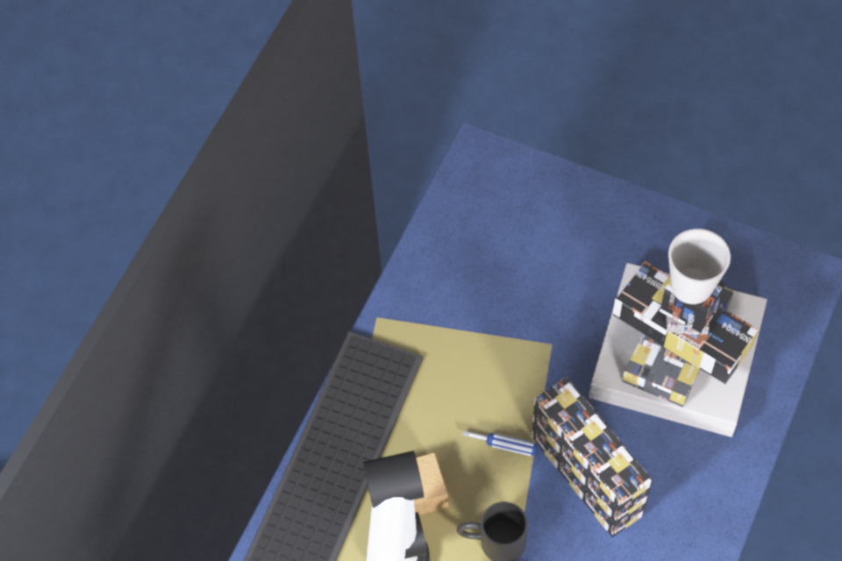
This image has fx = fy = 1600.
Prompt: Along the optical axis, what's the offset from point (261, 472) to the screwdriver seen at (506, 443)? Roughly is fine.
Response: -0.7 metres

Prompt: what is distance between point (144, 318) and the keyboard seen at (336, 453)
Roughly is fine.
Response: 0.4 metres

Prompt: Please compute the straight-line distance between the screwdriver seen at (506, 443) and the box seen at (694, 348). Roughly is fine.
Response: 0.3 metres

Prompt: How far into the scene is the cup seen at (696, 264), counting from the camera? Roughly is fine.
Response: 2.4 metres

